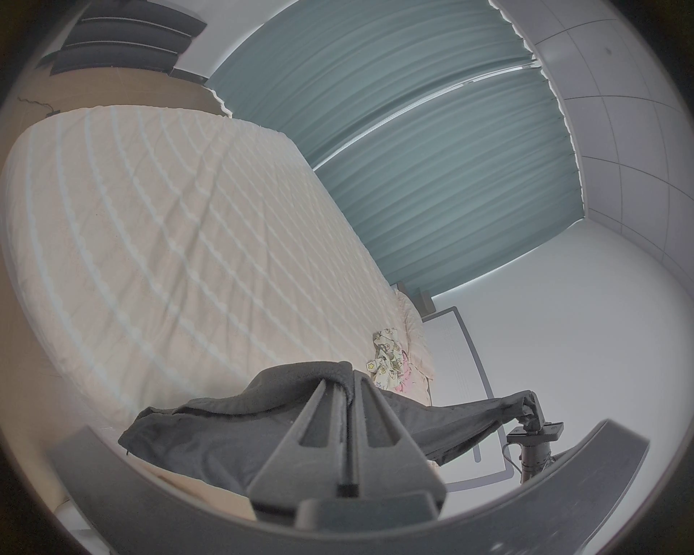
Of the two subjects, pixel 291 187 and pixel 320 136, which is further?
pixel 320 136

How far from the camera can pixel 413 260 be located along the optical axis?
1861mm

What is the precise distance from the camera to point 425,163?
1364mm

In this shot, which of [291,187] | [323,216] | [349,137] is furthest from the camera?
[349,137]

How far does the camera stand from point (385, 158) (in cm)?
139.1

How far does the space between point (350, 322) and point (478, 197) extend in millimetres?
1647

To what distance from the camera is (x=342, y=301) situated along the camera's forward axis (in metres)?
0.752

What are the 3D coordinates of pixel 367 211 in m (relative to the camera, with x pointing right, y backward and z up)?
(0.192, -1.663, 0.599)

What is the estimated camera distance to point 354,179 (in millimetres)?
1521

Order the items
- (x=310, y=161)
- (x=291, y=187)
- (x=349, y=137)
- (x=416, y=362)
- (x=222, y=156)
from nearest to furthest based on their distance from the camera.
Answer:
(x=222, y=156) → (x=291, y=187) → (x=416, y=362) → (x=349, y=137) → (x=310, y=161)

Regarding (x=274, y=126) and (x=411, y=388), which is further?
(x=274, y=126)

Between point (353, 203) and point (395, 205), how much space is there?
383 mm

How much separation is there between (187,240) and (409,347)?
1.277 meters

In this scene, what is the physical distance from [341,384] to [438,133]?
6.022 feet

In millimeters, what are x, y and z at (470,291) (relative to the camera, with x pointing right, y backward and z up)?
(1292, -1736, -149)

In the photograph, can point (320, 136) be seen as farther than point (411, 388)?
Yes

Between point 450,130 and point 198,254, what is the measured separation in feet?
6.077

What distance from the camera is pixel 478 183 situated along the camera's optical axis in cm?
135.4

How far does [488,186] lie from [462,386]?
5.528ft

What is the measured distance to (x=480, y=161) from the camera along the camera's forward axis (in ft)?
4.112

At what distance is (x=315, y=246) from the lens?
2.499 ft

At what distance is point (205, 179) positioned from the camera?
1.251 feet

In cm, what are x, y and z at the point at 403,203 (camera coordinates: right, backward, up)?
(51.5, -157.6, 65.6)
